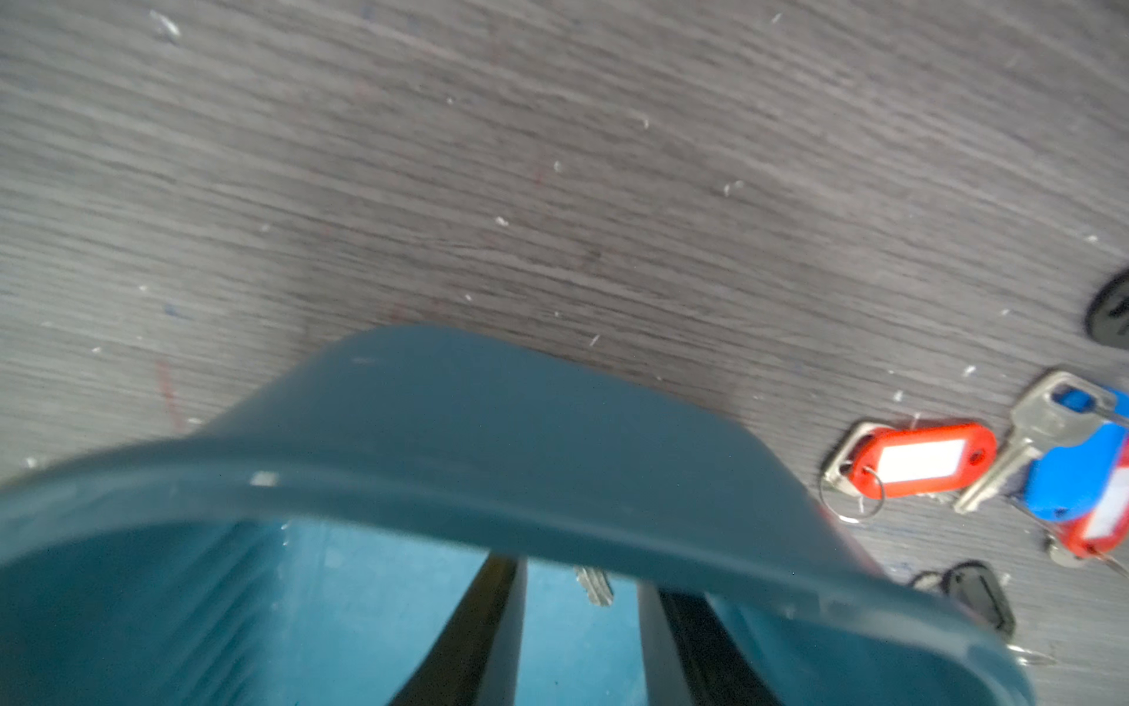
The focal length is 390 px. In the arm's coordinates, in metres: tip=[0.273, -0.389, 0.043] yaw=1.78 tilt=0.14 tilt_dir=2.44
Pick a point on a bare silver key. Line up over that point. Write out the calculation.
Bare silver key: at (1036, 425)
Spot straight below the gripper: (562, 484)
Offset right in the picture ~ 0.147 m
Offset up in the picture ~ 0.014 m
Picture right, in the arm's axes = (cos(yaw), sin(yaw)) = (cos(1.78), sin(1.78)) = (-0.208, 0.978)
Picture up, in the arm's axes = (-sin(yaw), cos(yaw)) = (-0.978, -0.208)
Move = offset right * picture right + offset up * picture up = 0.147 * (-0.208, 0.978) + 0.014 * (-0.978, -0.208) = (-0.044, 0.141) m
Target = tip + move = (0.273, -0.389) + (-0.044, 0.141) = (0.229, -0.248) m
Distance to move = sqrt((-0.044)**2 + 0.141**2) = 0.148 m
Lined up before moving (within 0.02 m)? 0.148 >= 0.02, so no
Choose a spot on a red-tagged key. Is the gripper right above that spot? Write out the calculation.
Red-tagged key: at (935, 459)
Spot straight below the gripper: (562, 484)
Offset right in the picture ~ 0.117 m
Offset up in the picture ~ 0.003 m
Picture right, in the arm's axes = (cos(yaw), sin(yaw)) = (cos(1.78), sin(1.78)) = (-0.208, 0.978)
Picture up, in the arm's axes = (-sin(yaw), cos(yaw)) = (-0.978, -0.208)
Move = offset right * picture right + offset up * picture up = 0.117 * (-0.208, 0.978) + 0.003 * (-0.978, -0.208) = (-0.027, 0.114) m
Target = tip + move = (0.273, -0.389) + (-0.027, 0.114) = (0.246, -0.275) m
Distance to move = sqrt((-0.027)**2 + 0.114**2) = 0.117 m
Lined up (within 0.02 m)? 0.117 >= 0.02, so no
